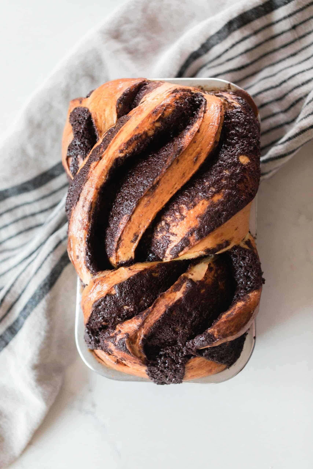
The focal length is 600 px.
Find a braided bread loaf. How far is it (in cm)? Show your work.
Pixel: (163, 226)
Edges: (154, 83), (175, 381)
Size in pixels = √((175 − 154)² + (381 − 83)²) = 299 px
True size ≈ 22.0 cm
Distance = focal length × true size ÷ size in pixels = 600 × 22.0 ÷ 299 = 44.1 cm
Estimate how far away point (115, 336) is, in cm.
44.7
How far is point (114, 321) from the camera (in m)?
0.448
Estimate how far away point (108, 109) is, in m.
0.467
